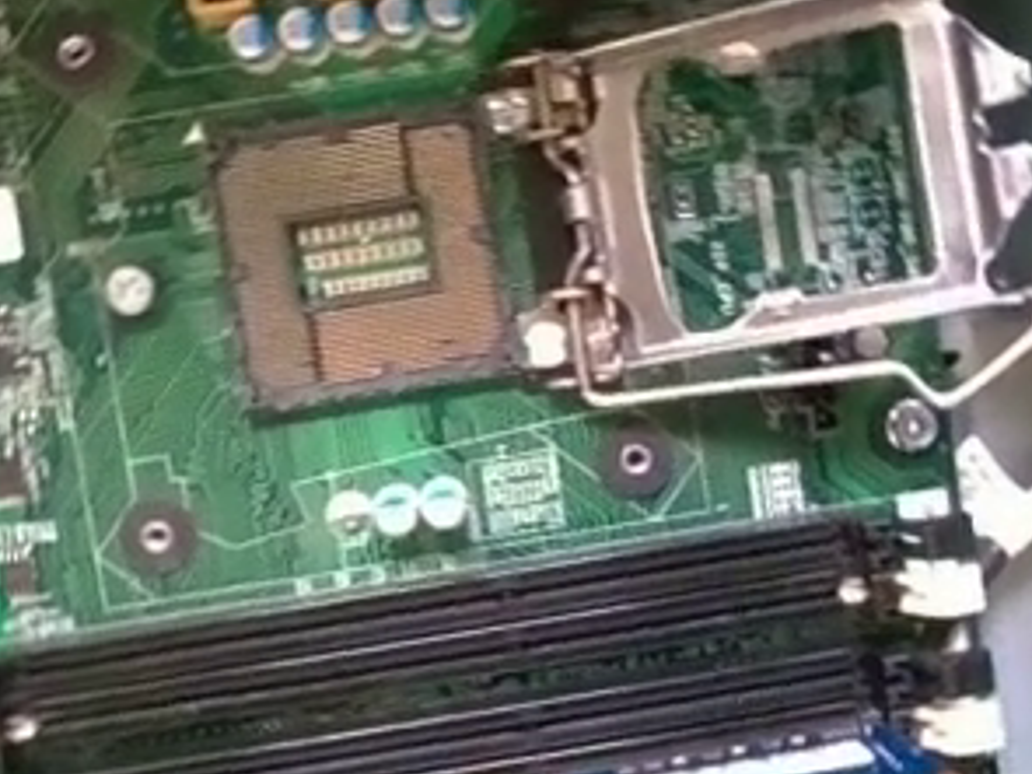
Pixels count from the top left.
the open CPU socket at 355,257 physical width:
40 millimetres
the open CPU socket at 355,257 depth (from camera):
213 millimetres
